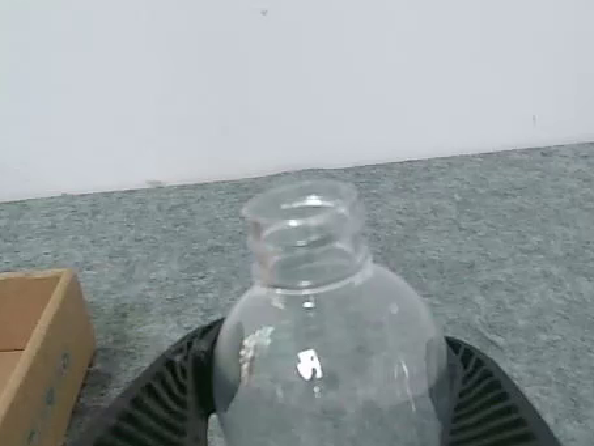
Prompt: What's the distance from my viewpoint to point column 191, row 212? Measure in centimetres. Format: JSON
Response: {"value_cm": 45.4}

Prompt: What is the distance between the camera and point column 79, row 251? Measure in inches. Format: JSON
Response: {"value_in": 16.4}

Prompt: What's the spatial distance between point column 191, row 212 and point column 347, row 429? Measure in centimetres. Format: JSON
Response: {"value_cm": 36.1}

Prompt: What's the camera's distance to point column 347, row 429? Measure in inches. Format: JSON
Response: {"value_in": 4.2}

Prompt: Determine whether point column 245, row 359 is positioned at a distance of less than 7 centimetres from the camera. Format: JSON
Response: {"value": false}

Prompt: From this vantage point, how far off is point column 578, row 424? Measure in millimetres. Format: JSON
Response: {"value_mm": 274}

